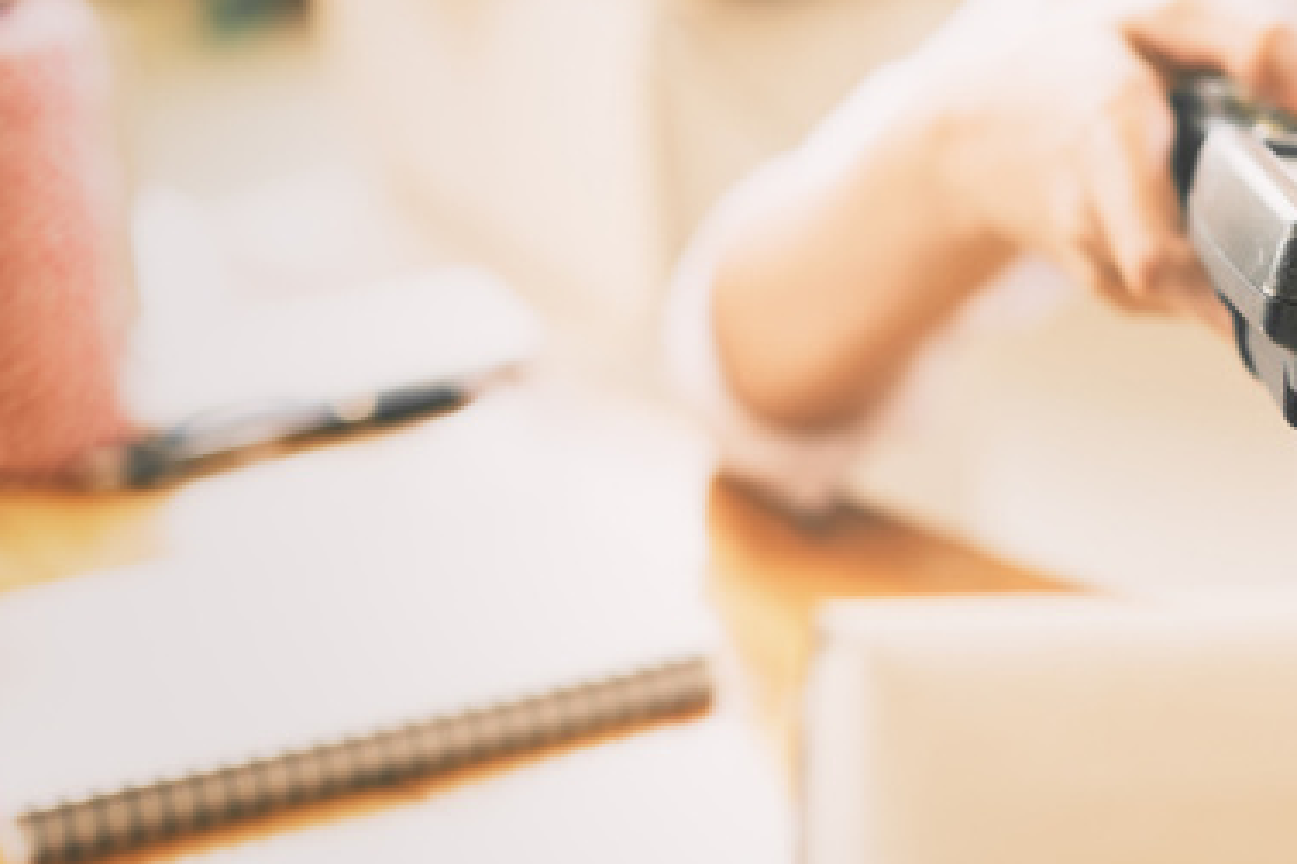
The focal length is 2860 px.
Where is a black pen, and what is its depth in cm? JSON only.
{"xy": [259, 432], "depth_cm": 81.0}
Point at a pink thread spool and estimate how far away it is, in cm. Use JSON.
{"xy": [1, 222], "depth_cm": 75.7}
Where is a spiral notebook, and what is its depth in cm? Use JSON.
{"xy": [294, 676], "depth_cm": 67.7}
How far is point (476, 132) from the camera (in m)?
0.948
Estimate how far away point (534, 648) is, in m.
0.686
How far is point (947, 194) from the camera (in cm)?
76.8
